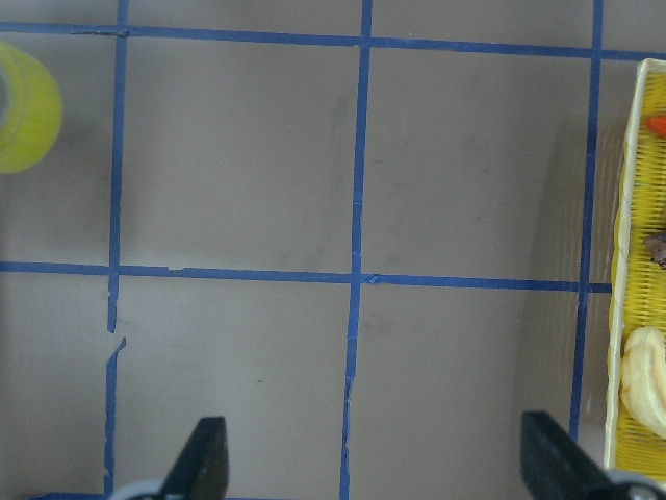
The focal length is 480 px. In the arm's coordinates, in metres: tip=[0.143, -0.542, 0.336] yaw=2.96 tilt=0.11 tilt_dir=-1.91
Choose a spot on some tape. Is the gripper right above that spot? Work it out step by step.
Tape: pixel (31, 119)
Going straight down, the gripper lands at: (343, 312)
Error right in the image ≈ -0.268 m
Error up in the image ≈ 0.180 m
Image right, in the arm's axes = (cos(yaw), sin(yaw)) = (cos(2.96), sin(2.96)) = (-0.984, 0.181)
Image up, in the arm's axes = (-sin(yaw), cos(yaw)) = (-0.181, -0.984)
Move = error right * image right + error up * image up = -0.268 * (-0.984, 0.181) + 0.180 * (-0.181, -0.984) = (0.231, -0.226) m
Goal = tip + move = (0.143, -0.542) + (0.231, -0.226) = (0.374, -0.768) m
Distance to move = sqrt(0.231^2 + (-0.226)^2) = 0.323 m
Lined up (within 0.02 m)? 0.323 >= 0.02, so no
